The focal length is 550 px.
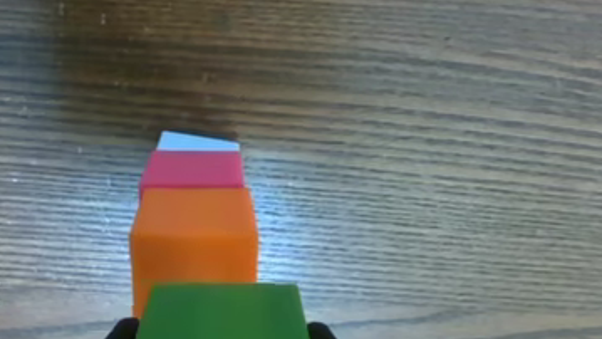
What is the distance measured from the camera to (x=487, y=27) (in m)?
0.183

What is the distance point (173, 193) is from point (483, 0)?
118mm

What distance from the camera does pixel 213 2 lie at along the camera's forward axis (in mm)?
167

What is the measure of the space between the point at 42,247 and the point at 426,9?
15.1 cm

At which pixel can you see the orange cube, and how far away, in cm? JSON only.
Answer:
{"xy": [193, 240], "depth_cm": 10.6}

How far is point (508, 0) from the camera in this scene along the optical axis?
181 mm

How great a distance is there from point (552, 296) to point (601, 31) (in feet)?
0.315

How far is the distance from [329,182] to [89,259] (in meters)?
0.089

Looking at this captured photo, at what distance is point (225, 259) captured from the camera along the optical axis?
108 millimetres

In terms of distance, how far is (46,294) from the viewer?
0.617ft

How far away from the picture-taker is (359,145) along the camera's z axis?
0.188 m

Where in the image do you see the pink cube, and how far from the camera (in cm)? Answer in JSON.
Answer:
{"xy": [193, 170], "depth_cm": 13.7}

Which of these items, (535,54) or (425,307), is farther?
(425,307)

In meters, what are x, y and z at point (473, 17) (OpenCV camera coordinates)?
(0.053, -0.047, 0.181)

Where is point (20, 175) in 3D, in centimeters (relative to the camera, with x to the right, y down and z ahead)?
(-9.4, 0.2, 17.3)

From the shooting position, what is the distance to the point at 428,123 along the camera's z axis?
0.190 meters

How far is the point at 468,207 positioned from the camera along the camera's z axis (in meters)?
0.202

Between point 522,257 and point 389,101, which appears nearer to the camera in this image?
point 389,101
